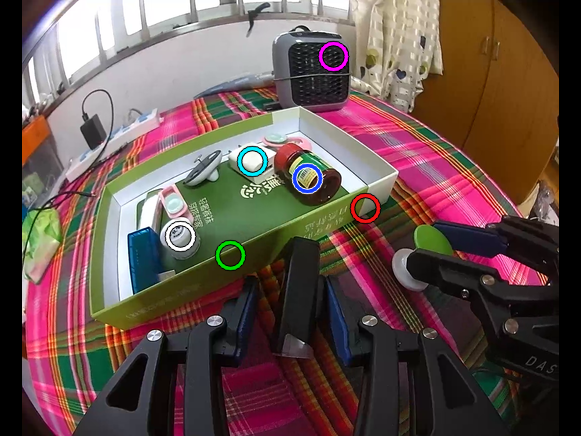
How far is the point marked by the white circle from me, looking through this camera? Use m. ~0.127 meters
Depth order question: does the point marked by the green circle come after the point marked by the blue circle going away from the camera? nope
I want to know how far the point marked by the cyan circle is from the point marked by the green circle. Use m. ~0.098 meters
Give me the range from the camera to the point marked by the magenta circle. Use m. ~0.208 meters
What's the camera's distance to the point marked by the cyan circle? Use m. ~0.171 meters
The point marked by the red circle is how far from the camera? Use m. ~0.151 meters
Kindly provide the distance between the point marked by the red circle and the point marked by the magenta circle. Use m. ~0.232 meters
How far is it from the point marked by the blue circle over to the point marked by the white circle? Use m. ~0.099 meters
